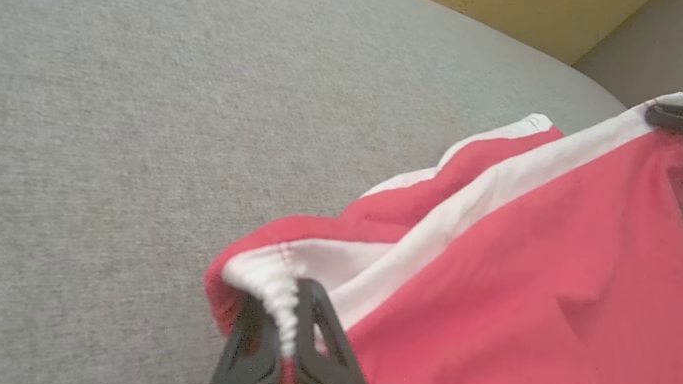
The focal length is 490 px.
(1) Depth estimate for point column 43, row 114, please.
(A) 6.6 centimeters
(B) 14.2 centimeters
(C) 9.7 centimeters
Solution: (B) 14.2 centimeters
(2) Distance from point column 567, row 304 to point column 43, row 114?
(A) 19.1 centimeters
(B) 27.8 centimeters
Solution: (A) 19.1 centimeters
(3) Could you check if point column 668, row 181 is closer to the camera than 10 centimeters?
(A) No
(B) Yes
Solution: (A) No
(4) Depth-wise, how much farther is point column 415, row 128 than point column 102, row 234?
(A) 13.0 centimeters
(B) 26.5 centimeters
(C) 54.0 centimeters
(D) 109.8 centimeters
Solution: (A) 13.0 centimeters
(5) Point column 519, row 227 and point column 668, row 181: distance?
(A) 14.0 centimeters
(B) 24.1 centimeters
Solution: (A) 14.0 centimeters
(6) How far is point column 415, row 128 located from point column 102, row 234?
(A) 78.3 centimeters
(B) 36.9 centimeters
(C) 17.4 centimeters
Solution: (C) 17.4 centimeters
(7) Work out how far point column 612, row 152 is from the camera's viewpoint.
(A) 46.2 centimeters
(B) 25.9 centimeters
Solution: (B) 25.9 centimeters
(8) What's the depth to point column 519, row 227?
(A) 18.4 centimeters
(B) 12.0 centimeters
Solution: (A) 18.4 centimeters
